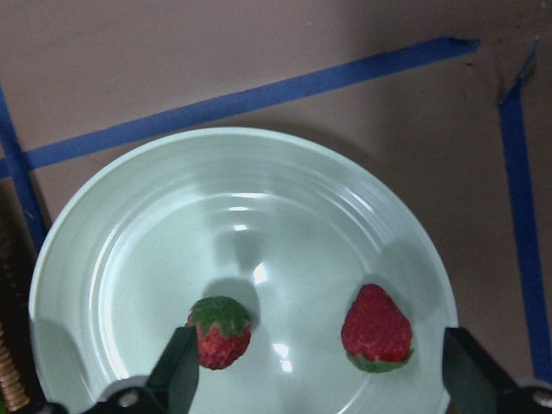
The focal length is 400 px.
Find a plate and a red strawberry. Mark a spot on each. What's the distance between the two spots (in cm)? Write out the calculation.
Plate: at (260, 217), depth ≈ 19.0 cm
Red strawberry: at (376, 332), depth ≈ 17.3 cm
Offset across the image ≈ 7.1 cm
Depth offset = 19.0 - 17.3 = 1.7 cm
Distance = √(offset across the image² + depth offset²) = √(7.1² + 1.7²) = 7.3 cm
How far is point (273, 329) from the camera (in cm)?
19.9
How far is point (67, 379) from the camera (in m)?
0.20
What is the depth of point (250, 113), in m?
0.19
